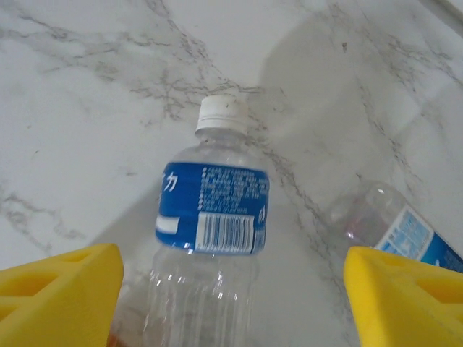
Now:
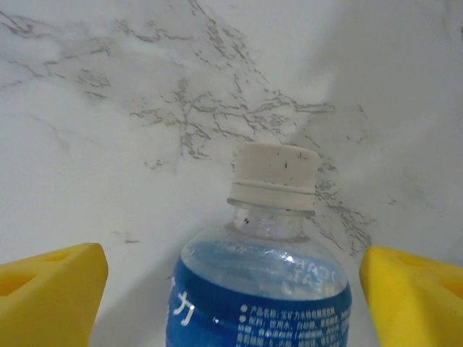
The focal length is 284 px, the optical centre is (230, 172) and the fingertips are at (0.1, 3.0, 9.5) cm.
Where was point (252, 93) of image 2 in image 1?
[210, 79]
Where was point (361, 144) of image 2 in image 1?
[283, 113]
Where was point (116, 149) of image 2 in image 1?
[121, 113]
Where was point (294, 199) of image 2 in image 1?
[233, 124]
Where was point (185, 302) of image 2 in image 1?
[172, 178]
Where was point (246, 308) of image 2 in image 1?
[206, 169]
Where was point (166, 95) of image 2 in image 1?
[154, 79]
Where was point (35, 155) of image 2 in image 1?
[67, 115]
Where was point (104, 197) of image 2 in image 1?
[113, 144]
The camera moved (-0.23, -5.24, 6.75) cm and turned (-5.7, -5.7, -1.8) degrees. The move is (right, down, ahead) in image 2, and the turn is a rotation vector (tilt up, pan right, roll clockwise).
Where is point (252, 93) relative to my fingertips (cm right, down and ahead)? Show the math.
In image 1: (210, 79)
Lens distortion: small
With the camera's turn undone = (210, 79) rotated by (5.7, 5.7, 1.8) degrees = (242, 47)
Parallax in y = 47 - 93 = -46 px
Pixels from centre = 47 - 172 = -125 px
Depth = (focal length * move down - pixels from centre * move ahead) / parallax = (284 * (-5.24) - (-125) * 6.75) / (-46) = (-1488.16 - (-843.75)) / (-46) = -644.41 / (-46) = 14.0 cm
Right of the camera = (x - centre x) * depth / focal length = (252 - 230) * 14.0 / 284 = 1.1 cm
Down from the camera = (y - centre y) * depth / focal length = (93 - 172) * 14.0 / 284 = -3.9 cm
From the fingertips = (right, down, depth) - fingertips = (1.1, -3.9, 14.0) - (0.1, 3.0, 9.5) = (1.0, -6.9, 4.5) cm
Between the fingers? no
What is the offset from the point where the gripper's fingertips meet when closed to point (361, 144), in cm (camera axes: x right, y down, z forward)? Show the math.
In image 1: (283, 113)
Lens distortion: small
With the camera's turn undone = (283, 113) rotated by (5.7, 5.7, 1.8) degrees = (317, 83)
Parallax in y = 83 - 144 = -61 px
Pixels from centre = 83 - 172 = -89 px
Depth = (focal length * move down - pixels from centre * move ahead) / parallax = (284 * (-5.24) - (-89) * 6.75) / (-61) = (-1488.16 - (-600.75)) / (-61) = -887.41 / (-61) = 14.5 cm
Right of the camera = (x - centre x) * depth / focal length = (361 - 230) * 14.5 / 284 = 6.7 cm
Down from the camera = (y - centre y) * depth / focal length = (144 - 172) * 14.5 / 284 = -1.4 cm
From the fingertips = (right, down, depth) - fingertips = (6.7, -1.4, 14.5) - (0.1, 3.0, 9.5) = (6.6, -4.4, 5.0) cm
Between the fingers? no
